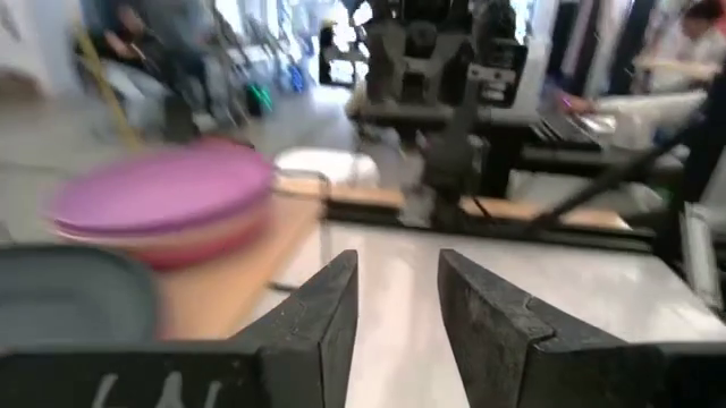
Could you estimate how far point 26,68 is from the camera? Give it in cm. 457.4 centimeters
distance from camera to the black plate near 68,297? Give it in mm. 269 millimeters
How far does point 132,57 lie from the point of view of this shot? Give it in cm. 361.6 centimeters
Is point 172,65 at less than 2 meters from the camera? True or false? False
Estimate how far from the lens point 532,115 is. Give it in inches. 36.1 inches
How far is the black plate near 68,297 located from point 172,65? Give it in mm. 4136 millimeters
